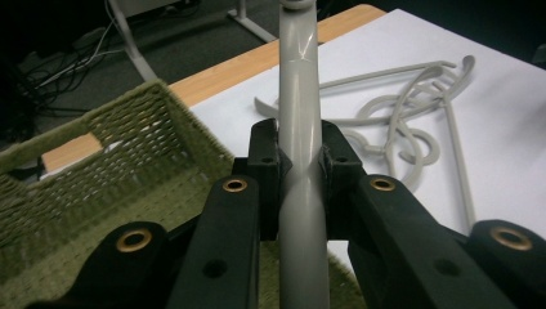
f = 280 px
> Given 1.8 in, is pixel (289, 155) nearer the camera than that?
no
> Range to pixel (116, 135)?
12.7 in
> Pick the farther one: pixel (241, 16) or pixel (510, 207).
pixel (241, 16)
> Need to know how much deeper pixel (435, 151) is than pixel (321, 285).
12.7 in
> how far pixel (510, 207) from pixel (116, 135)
19.5 in
